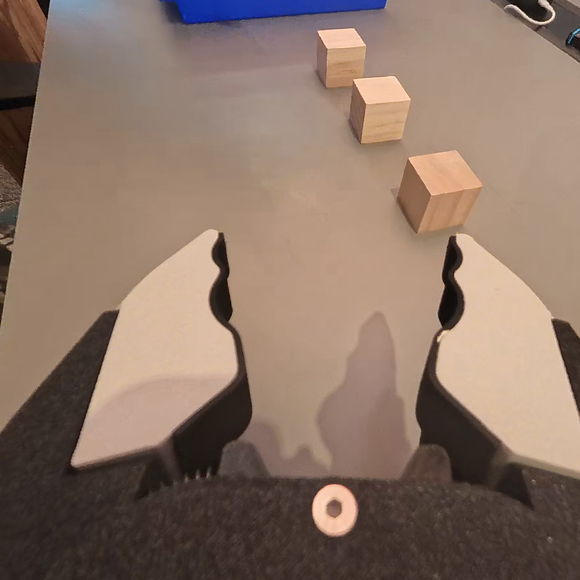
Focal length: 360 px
Input: Tell me how far into the scene the grey bench at (186, 153) sits, measured from the camera. (in m) Digits only.
Output: 0.304
Input: What is the distance between the camera and the spot at pixel (325, 2) in m? Digits only.
Output: 0.427
Input: For the log: distance between the spot at pixel (132, 379) and the grey bench at (186, 153) in m? Digits only.
Output: 0.267
Input: In this image, which is closer: the spot at pixel (413, 356) or the spot at pixel (132, 379)?
Output: spot at pixel (132, 379)
Input: What is the distance between the camera and the spot at pixel (199, 403) in m? Digits only.
Output: 0.071
Input: Say the depth of the spot at pixel (235, 121). (in m) Digits only.
Output: 0.326
Input: The spot at pixel (326, 41) to the spot at pixel (325, 2), how far in m? Digits only.
Output: 0.167
Input: what is distance between the spot at pixel (199, 403) and the spot at pixel (235, 121)
(in m) Digits only.
Output: 0.310
